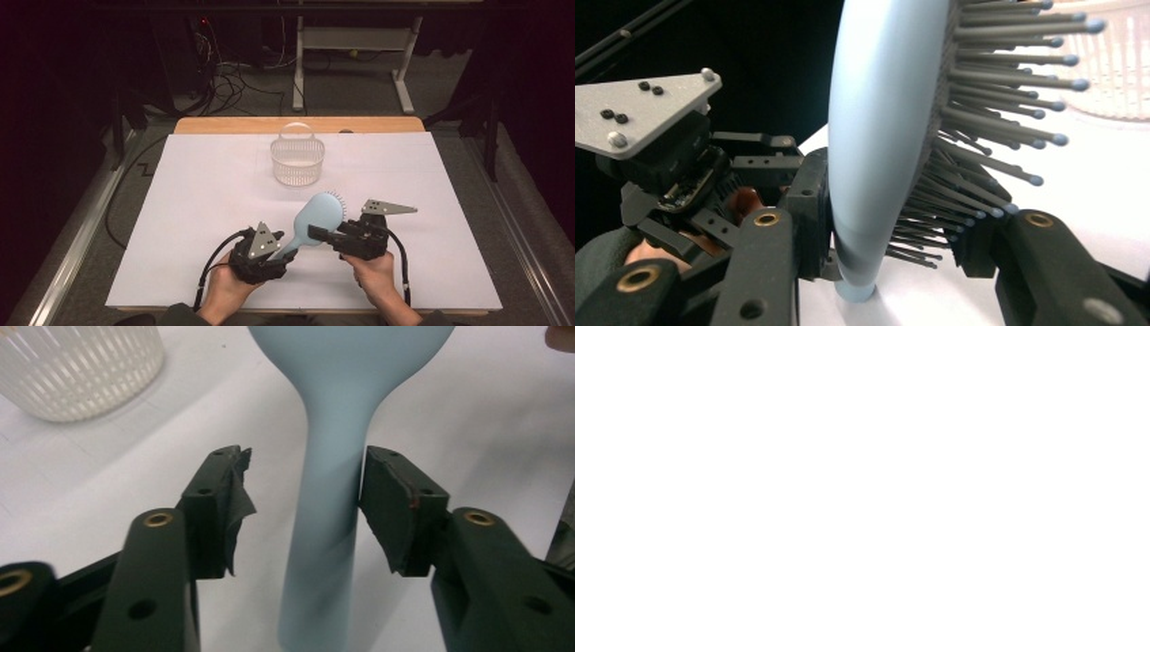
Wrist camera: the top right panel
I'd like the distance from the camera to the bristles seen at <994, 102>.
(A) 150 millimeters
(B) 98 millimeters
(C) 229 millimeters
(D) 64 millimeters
(D) 64 millimeters
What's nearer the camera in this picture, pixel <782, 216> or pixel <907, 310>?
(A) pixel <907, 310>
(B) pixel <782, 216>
(B) pixel <782, 216>
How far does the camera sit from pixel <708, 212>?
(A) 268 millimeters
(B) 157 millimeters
(B) 157 millimeters
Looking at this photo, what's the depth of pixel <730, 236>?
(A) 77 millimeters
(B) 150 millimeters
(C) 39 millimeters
(B) 150 millimeters
